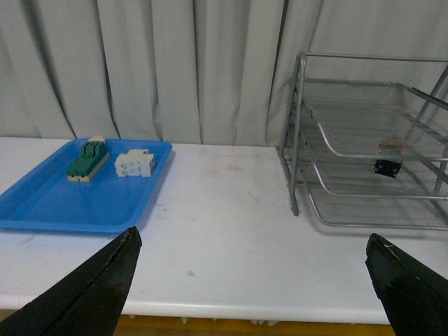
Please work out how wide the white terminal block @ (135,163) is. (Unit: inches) 3.4 inches
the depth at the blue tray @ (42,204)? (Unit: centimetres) 52.6 centimetres
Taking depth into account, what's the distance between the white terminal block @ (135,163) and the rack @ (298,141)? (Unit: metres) 0.341 metres
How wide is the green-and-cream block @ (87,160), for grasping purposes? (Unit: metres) 0.057 metres
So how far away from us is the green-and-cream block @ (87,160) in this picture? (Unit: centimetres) 61.4 centimetres
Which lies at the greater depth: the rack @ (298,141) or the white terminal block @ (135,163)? The white terminal block
